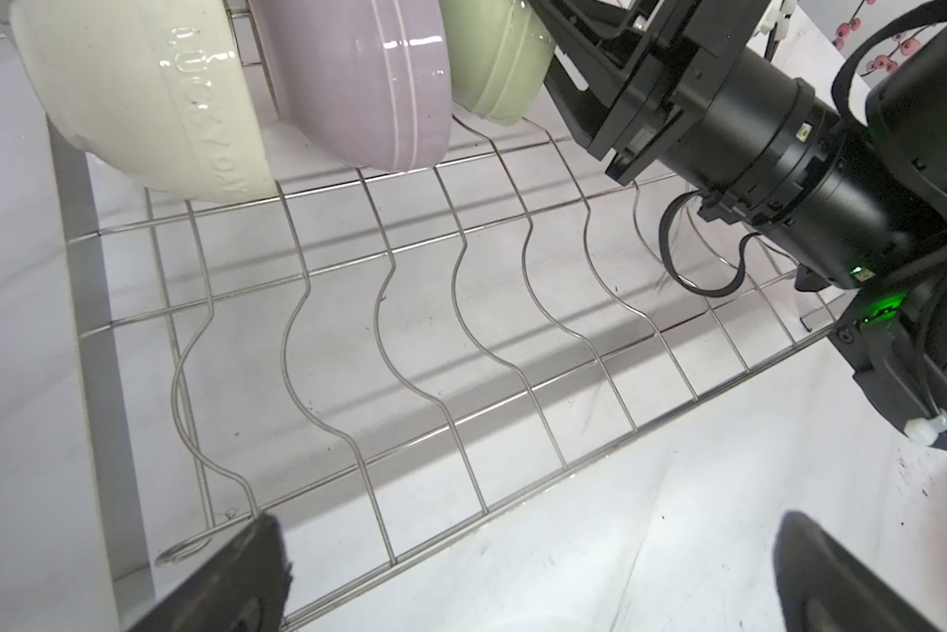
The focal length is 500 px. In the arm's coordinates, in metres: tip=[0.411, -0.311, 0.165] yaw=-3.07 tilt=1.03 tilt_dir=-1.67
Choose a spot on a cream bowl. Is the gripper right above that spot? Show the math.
Cream bowl: at (121, 25)
Where the gripper would land: (434, 570)
Offset right in the picture ≈ -0.125 m
Offset up in the picture ≈ 0.138 m
Picture right, in the arm's axes = (cos(yaw), sin(yaw)) = (cos(-3.07), sin(-3.07)) = (-0.997, -0.072)
Picture up, in the arm's axes = (-sin(yaw), cos(yaw)) = (0.072, -0.997)
Move = offset right × picture right + offset up × picture up = -0.125 × (-0.997, -0.072) + 0.138 × (0.072, -0.997) = (0.135, -0.129) m
Goal = tip + move = (0.411, -0.311) + (0.135, -0.129) = (0.546, -0.440) m
Distance to move = √(0.135² + (-0.129)²) = 0.187 m
Lined up (within 0.02 m)? 0.187 ≥ 0.02, so no
